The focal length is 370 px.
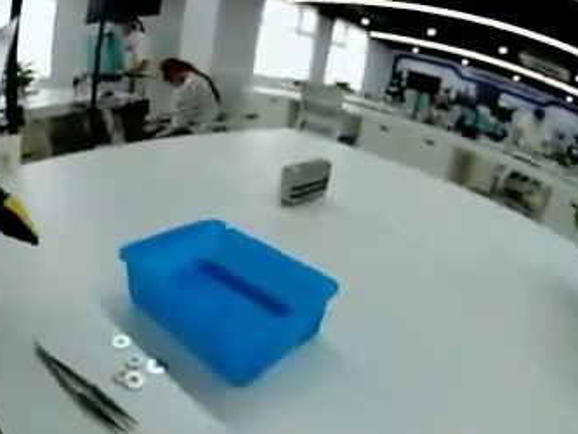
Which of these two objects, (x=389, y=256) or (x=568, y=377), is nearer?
(x=568, y=377)

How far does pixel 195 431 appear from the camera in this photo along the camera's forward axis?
0.670ft

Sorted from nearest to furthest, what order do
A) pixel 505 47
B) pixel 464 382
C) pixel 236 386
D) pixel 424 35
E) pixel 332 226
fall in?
pixel 236 386 < pixel 464 382 < pixel 332 226 < pixel 505 47 < pixel 424 35

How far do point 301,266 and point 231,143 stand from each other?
29.11 inches

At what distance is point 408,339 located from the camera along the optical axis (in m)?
0.33

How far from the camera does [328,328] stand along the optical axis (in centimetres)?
33.1

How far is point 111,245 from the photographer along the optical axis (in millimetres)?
406

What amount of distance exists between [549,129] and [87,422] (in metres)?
5.89

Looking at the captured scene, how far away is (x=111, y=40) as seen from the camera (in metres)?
1.62

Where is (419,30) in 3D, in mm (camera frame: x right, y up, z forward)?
(2154, 3237, 5376)

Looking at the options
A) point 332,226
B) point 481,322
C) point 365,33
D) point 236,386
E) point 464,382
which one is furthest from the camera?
point 365,33

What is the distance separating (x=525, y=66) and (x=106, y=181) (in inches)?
231.20

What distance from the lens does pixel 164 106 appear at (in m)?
2.83

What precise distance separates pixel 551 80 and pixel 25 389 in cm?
610.6

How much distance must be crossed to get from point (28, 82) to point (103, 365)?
3.28 metres

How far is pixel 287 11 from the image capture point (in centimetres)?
519.3

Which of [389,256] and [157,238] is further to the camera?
[389,256]

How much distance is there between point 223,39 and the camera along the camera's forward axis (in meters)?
3.83

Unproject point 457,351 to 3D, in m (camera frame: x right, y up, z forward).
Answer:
(0.172, -0.131, 0.325)

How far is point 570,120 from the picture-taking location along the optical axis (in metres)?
4.09

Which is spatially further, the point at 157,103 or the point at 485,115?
the point at 485,115

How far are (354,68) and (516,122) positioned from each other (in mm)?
3026

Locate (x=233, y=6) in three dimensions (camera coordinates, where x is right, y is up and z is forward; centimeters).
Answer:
(-61.7, 246.8, 371.2)
